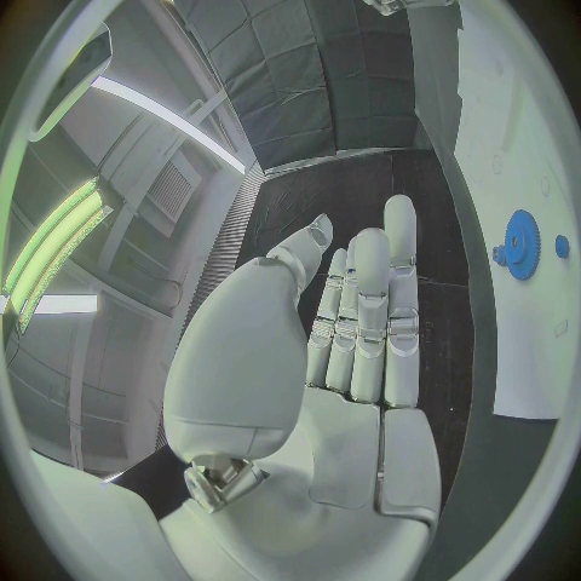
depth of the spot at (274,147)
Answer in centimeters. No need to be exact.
106 centimeters.
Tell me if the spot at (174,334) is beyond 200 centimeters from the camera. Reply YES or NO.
NO.
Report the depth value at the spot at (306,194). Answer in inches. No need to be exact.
40 inches.
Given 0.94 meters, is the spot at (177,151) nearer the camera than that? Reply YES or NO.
NO.
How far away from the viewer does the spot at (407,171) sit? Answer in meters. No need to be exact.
0.78 meters.
